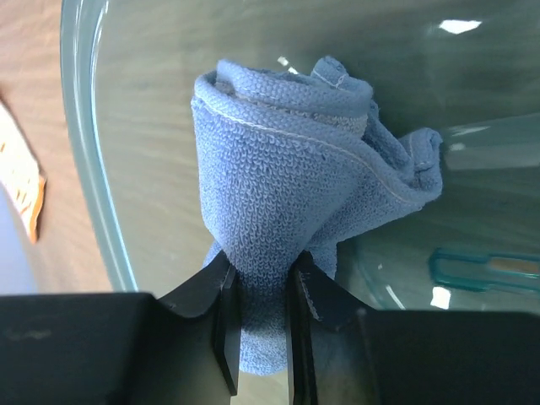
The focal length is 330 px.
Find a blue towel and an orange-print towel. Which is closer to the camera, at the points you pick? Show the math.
Blue towel: at (302, 170), depth ≈ 8.8 cm
Orange-print towel: at (21, 179), depth ≈ 53.9 cm
Comparison: 8.8 < 53.9
Answer: blue towel
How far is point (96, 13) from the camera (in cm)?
24.9
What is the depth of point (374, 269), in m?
0.16
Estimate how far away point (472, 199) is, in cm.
12.0
